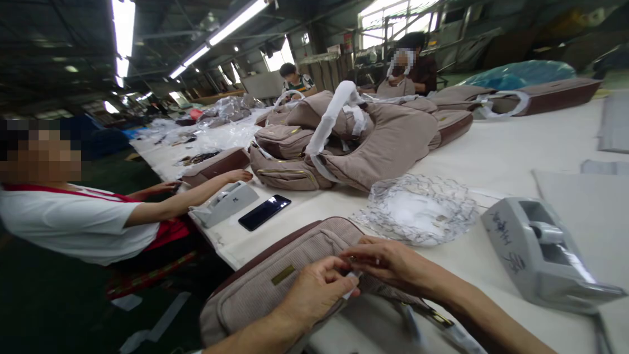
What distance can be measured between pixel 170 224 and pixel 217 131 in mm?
807

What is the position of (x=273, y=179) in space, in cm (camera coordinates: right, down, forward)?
(-14.4, 1.1, 61.5)

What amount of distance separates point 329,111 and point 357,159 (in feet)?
0.70

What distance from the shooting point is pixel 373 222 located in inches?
18.16

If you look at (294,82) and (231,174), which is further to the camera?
(294,82)

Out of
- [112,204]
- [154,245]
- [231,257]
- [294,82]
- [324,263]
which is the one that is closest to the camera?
[324,263]

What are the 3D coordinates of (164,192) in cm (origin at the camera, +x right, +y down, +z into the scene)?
(-74.0, 10.0, 83.7)

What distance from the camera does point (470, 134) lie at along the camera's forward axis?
0.77m

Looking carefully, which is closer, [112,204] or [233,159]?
[112,204]

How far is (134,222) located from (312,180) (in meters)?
0.58

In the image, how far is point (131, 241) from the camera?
63.2cm

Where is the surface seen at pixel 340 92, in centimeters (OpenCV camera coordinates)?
(5.3, -22.6, 35.6)

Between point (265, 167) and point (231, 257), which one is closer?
point (231, 257)

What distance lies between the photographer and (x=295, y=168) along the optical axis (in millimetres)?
587

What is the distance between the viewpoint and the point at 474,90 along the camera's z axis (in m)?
0.98

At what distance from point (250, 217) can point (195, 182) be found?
0.38m

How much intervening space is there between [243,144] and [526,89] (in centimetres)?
141.8

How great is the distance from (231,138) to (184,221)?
0.66m

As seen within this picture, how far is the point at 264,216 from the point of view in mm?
564

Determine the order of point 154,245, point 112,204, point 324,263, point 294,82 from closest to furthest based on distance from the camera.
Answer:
point 324,263, point 112,204, point 154,245, point 294,82

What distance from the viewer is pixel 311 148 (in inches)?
16.48

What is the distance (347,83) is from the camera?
37.1cm

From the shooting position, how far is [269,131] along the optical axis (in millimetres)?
723
